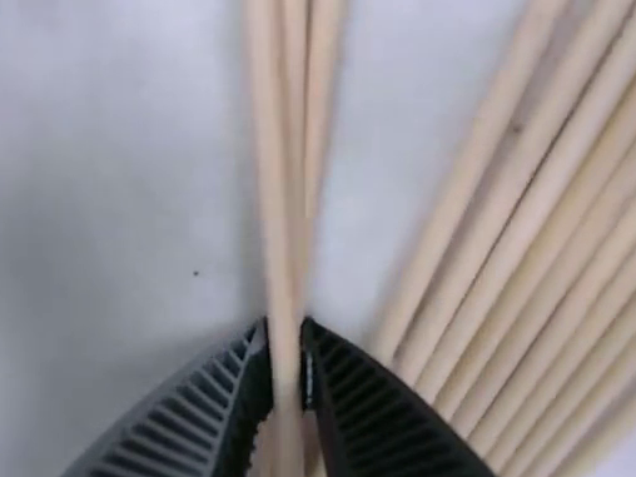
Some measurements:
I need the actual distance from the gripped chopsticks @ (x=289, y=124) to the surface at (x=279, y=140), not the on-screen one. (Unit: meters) Around 0.004 meters
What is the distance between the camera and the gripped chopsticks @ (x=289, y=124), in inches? Around 3.9 inches
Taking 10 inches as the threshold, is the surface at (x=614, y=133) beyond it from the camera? Nope
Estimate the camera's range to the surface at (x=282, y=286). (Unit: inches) Around 4.3 inches
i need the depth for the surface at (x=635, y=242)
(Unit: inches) Around 4.4 inches
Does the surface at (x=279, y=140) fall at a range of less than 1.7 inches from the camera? Nope
